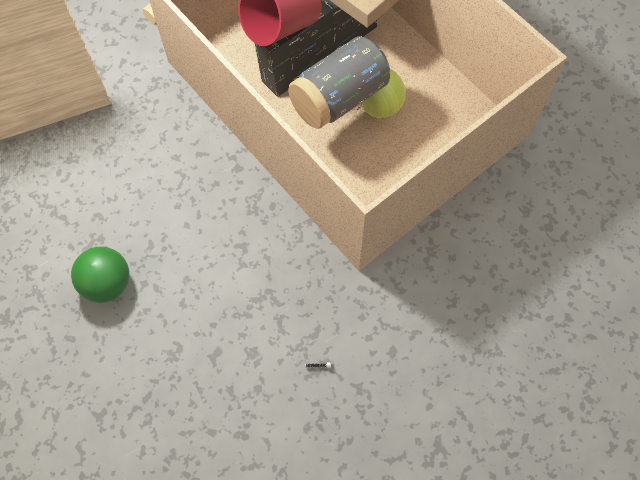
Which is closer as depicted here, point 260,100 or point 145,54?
point 260,100

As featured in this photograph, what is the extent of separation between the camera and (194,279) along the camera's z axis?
97.2 centimetres

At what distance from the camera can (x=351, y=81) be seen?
926 mm

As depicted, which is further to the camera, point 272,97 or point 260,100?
point 272,97

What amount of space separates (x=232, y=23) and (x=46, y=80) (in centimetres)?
27.6

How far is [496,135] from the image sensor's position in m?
0.935

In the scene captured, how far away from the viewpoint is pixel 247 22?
95.6 cm

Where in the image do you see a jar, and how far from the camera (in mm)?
(340, 82), 920 mm

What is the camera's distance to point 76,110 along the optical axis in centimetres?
104.9

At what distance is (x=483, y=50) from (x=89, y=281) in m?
0.559

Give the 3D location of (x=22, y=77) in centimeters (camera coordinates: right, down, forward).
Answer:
(-35.8, -19.5, 95.4)

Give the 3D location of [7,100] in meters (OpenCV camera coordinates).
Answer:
(-0.386, -0.172, 0.981)

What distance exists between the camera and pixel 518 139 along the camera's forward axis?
1.023 meters

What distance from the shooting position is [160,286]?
0.969 m

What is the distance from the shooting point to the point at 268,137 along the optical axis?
3.043 ft

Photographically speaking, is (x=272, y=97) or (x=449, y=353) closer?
(x=449, y=353)

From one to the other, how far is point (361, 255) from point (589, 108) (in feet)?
1.279

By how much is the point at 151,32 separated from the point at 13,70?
9.18 inches
